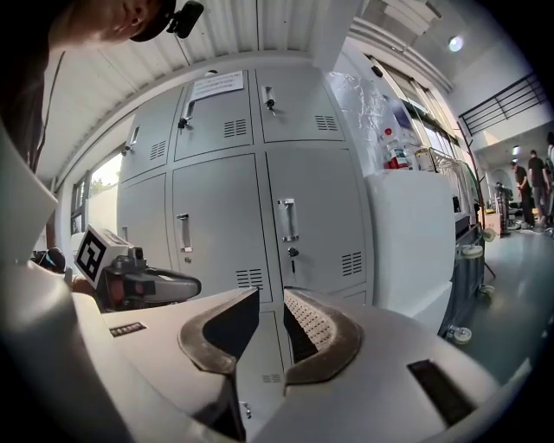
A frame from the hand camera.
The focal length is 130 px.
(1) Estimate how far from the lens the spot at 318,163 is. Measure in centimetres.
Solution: 35.1 centimetres.
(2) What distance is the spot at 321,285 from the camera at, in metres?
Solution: 0.335 metres.
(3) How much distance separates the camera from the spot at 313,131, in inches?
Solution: 14.0 inches.
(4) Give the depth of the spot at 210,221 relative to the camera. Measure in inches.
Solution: 13.1 inches.
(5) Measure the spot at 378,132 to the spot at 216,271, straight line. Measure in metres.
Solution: 0.834 metres.
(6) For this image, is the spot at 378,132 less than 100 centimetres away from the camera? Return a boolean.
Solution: True
